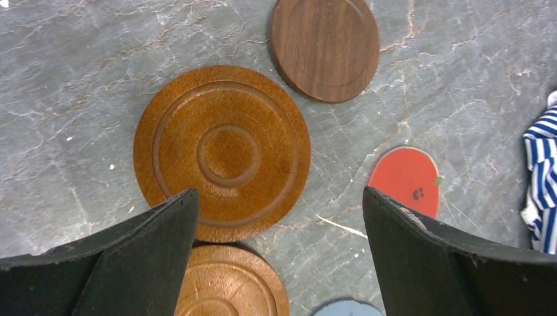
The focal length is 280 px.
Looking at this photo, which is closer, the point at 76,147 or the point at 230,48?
the point at 76,147

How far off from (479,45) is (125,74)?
306mm

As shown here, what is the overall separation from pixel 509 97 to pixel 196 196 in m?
0.321

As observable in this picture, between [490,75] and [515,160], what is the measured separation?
3.69 inches

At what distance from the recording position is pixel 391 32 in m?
0.232

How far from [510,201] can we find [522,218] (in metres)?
0.028

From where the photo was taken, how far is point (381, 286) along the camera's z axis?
12.1 centimetres

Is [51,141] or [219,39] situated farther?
[219,39]

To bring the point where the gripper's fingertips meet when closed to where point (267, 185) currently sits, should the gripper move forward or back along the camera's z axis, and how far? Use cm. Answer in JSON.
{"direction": "forward", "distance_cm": 3.8}

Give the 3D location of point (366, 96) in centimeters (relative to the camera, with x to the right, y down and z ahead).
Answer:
(6.6, -5.0, 22.5)

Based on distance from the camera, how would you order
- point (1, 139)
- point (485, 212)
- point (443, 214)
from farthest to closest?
1. point (485, 212)
2. point (443, 214)
3. point (1, 139)

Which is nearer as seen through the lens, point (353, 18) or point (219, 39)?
point (219, 39)

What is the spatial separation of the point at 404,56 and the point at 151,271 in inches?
9.39

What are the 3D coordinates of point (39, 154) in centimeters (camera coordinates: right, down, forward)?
(-13.2, -0.2, 15.2)

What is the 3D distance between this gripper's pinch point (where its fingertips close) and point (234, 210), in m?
0.045

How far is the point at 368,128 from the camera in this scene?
22.7 cm

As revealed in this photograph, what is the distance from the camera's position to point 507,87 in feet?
0.936

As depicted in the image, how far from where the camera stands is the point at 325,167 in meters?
0.214

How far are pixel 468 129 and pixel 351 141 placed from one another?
0.432ft

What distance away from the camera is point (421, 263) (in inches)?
3.41

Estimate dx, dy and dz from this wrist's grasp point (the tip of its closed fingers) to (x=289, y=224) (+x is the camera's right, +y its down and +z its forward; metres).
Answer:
(0.007, 0.029, 0.056)

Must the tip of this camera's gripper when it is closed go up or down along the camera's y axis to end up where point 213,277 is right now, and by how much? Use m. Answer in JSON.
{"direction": "down", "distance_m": 0.056}

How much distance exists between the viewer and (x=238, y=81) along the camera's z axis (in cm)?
17.6

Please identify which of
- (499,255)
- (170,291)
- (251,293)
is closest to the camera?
(499,255)

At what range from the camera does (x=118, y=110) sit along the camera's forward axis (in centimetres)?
16.4

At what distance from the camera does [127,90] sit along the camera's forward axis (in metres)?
0.166

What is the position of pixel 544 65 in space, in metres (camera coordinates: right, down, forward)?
(0.283, -0.101, 0.306)
